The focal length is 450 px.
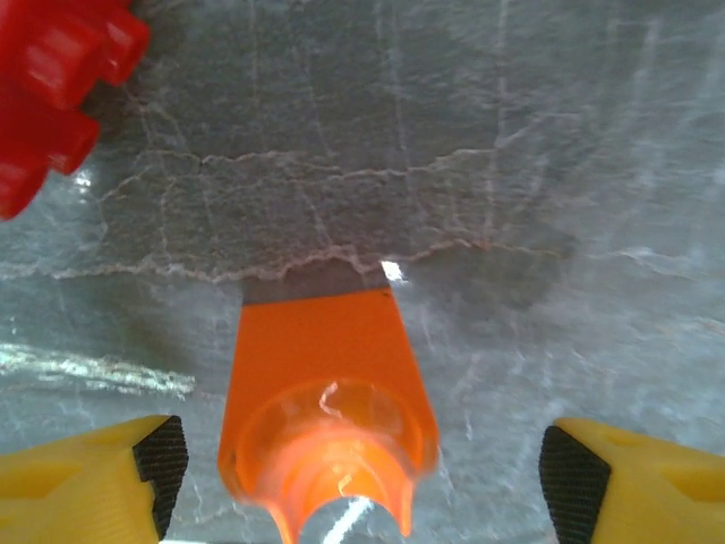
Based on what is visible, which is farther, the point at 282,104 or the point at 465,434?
the point at 465,434

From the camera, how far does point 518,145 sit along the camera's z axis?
82 millimetres

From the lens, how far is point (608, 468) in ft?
0.23

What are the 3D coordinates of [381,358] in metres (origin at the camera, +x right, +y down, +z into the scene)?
(0.004, 0.015, 0.076)

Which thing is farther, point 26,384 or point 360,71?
point 26,384

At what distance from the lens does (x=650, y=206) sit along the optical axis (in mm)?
92

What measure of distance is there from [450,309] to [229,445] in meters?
0.06

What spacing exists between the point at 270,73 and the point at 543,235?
62 millimetres

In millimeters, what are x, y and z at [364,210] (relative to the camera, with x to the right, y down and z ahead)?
(1, -12, 85)

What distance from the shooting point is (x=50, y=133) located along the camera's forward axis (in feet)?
0.18

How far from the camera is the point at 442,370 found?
10.9cm

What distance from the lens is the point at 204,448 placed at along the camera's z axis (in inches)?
4.48

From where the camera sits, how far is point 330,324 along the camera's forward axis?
3.36 inches

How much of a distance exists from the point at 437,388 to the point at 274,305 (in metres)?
0.05

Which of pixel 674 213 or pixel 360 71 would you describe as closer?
pixel 360 71

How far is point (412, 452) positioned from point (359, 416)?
10 millimetres

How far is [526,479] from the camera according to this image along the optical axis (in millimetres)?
139
